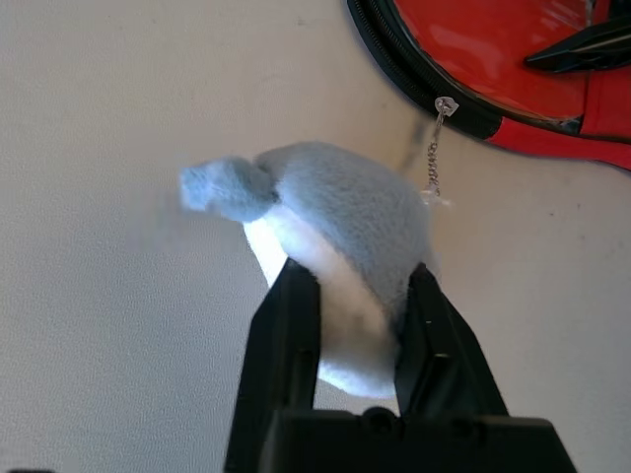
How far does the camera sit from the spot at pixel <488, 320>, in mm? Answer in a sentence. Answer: The estimated depth of the spot at pixel <488, 320> from the camera is 188 millimeters.
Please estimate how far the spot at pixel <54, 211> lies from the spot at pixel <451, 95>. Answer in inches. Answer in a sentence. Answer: Measured point to point, the spot at pixel <54, 211> and the spot at pixel <451, 95> are 7.5 inches apart.
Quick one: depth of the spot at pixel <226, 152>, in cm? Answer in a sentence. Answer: The spot at pixel <226, 152> sits 17.9 centimeters from the camera.
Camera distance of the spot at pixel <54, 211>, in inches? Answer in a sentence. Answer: The distance from the camera to the spot at pixel <54, 211> is 6.3 inches.
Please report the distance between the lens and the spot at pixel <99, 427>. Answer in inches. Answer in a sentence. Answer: The estimated depth of the spot at pixel <99, 427> from the camera is 6.0 inches.
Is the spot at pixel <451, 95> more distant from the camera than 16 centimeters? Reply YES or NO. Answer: YES
